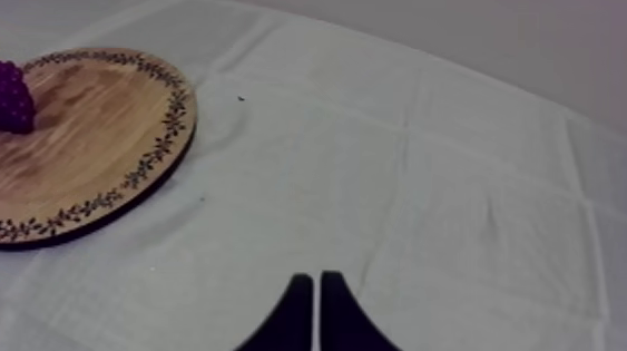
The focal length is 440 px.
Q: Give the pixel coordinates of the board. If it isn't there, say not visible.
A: [81, 166]
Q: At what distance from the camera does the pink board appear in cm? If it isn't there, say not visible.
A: not visible
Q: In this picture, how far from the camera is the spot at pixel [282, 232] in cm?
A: 32.2
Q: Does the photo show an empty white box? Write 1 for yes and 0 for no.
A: 0
